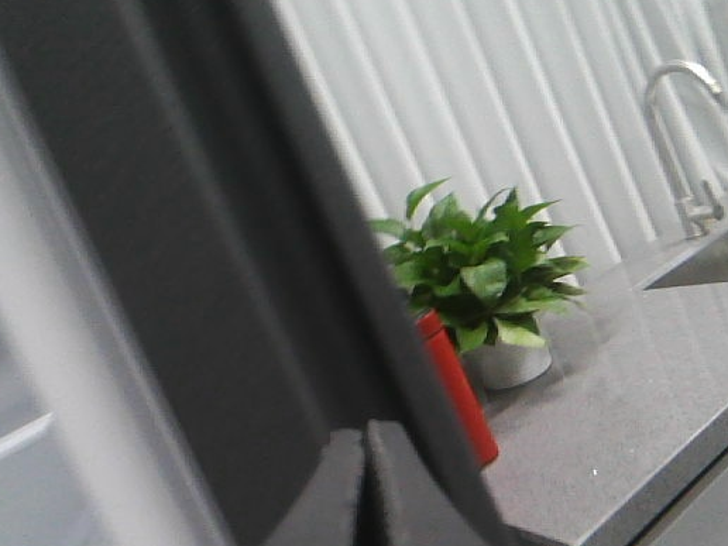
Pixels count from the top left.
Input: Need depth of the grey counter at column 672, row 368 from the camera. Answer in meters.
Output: 0.975
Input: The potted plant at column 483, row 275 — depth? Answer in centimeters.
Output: 105.4
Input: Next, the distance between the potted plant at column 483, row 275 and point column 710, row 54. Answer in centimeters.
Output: 128.9
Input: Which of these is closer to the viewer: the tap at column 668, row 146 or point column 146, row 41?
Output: point column 146, row 41
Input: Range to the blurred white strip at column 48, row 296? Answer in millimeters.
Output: 195
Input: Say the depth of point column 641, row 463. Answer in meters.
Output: 0.784
